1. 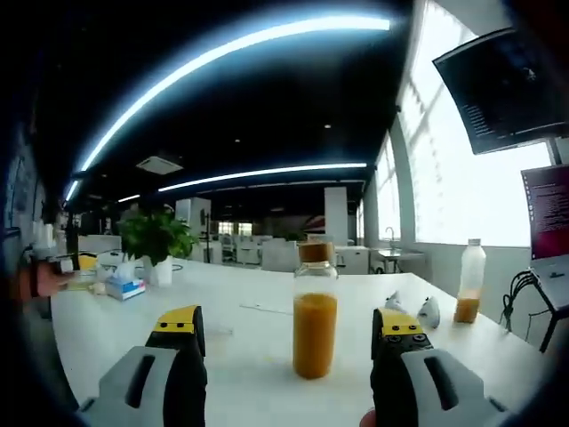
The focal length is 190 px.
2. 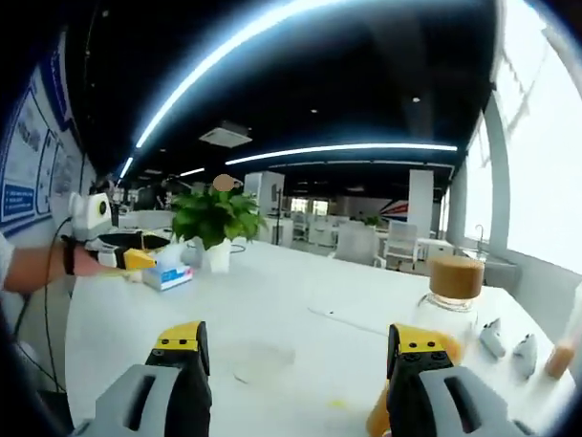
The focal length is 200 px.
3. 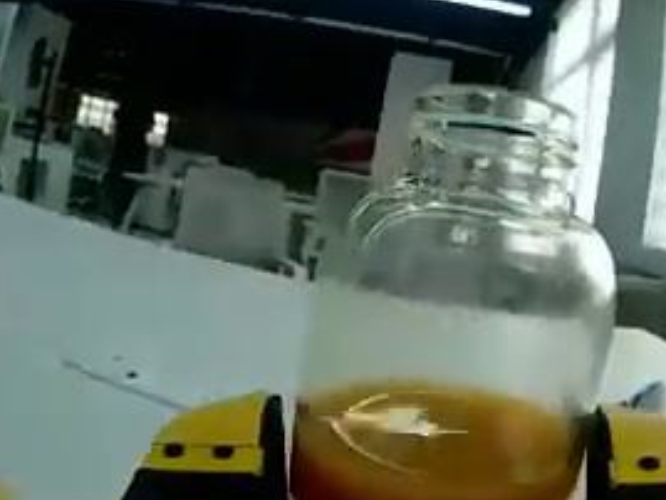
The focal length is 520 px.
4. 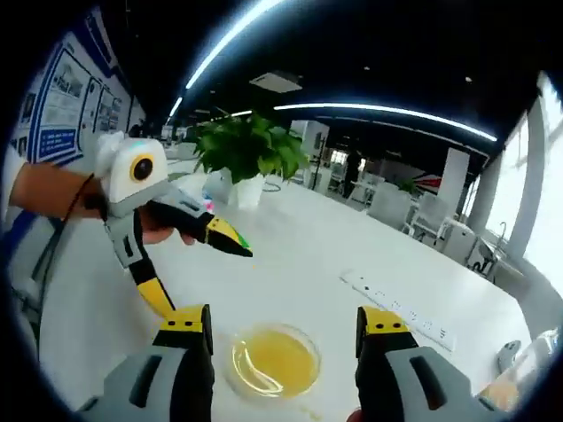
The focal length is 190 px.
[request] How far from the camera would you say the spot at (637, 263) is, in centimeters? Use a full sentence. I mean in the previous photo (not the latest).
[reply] The range from the camera to the spot at (637, 263) is 183 cm.
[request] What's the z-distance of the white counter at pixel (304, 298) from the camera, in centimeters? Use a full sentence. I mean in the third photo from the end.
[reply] The distance between the lens and the white counter at pixel (304, 298) is 54 cm.
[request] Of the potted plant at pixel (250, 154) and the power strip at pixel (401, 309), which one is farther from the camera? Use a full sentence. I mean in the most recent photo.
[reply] Measured from the camera, the farther of the power strip at pixel (401, 309) and the potted plant at pixel (250, 154) is the potted plant.
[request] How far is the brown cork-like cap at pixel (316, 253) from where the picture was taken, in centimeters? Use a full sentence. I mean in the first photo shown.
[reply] Along the camera's viewing axis, the brown cork-like cap at pixel (316, 253) is 25 cm out.
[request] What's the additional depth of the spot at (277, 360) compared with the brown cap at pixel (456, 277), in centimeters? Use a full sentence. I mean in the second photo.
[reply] Measured from the camera, the spot at (277, 360) sits behind the brown cap at pixel (456, 277) by 17 cm.
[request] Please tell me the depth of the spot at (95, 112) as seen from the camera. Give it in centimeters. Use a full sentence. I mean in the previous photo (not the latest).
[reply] Relative to the camera, the spot at (95, 112) sits at a depth of 446 cm.
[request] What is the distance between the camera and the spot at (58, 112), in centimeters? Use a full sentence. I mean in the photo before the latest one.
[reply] Looking through the camera, the spot at (58, 112) is about 436 cm away.
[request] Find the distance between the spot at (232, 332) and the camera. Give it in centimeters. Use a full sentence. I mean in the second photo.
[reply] The distance from the camera to the spot at (232, 332) is 35 cm.
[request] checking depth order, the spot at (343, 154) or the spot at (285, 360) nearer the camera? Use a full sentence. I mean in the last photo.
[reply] Checking the spot at (343, 154) against the spot at (285, 360), the one with less depth is the spot at (285, 360).
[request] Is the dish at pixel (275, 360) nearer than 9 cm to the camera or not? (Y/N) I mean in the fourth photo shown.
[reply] N
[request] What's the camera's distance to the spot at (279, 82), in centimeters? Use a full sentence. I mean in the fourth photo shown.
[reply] The distance from the camera to the spot at (279, 82) comes out to 333 cm.
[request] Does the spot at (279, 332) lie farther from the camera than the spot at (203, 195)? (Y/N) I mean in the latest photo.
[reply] N
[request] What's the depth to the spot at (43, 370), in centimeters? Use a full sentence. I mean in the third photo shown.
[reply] In camera coordinates, the spot at (43, 370) has a depth of 37 cm.
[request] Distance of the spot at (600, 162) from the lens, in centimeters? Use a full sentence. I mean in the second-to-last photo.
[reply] The estimated depth of the spot at (600, 162) from the camera is 243 cm.
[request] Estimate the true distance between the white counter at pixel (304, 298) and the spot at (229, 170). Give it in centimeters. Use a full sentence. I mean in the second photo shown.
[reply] Measured point to point, the white counter at pixel (304, 298) and the spot at (229, 170) are 571 cm apart.
